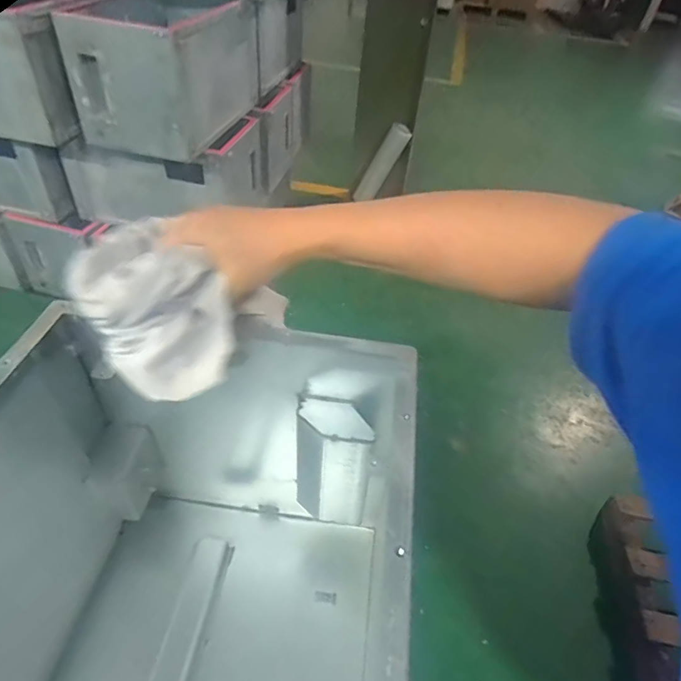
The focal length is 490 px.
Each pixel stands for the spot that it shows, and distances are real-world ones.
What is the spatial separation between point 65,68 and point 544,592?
6.027ft

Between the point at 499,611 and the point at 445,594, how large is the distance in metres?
0.150

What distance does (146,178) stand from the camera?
1.485 m

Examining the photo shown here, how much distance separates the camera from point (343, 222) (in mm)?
320

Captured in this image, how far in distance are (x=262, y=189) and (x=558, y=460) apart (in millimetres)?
1343

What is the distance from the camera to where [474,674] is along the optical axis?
116.8cm

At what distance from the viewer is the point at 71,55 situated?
4.010 ft

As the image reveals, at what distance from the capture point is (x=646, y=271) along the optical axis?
0.771 feet

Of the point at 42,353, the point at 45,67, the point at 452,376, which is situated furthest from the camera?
the point at 452,376

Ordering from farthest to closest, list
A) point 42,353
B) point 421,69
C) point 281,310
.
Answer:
point 421,69 → point 281,310 → point 42,353

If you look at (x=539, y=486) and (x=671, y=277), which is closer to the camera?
(x=671, y=277)

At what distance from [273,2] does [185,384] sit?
1.722m

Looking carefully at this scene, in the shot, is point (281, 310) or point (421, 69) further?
point (421, 69)

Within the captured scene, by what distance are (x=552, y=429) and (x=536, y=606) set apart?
0.511 metres

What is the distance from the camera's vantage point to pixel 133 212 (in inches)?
61.97

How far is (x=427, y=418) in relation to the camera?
1660mm

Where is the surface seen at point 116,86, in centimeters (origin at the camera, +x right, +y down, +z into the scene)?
(-56.9, -64.6, 125.3)

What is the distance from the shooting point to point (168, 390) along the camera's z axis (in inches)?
14.07

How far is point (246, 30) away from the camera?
58.29 inches

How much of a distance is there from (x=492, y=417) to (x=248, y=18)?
145.4cm

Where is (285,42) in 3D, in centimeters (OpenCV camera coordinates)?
(-20.9, -114.1, 187.8)

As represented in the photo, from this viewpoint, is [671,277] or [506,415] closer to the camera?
[671,277]

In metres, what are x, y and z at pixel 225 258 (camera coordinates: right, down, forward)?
(-0.080, -0.057, 0.343)
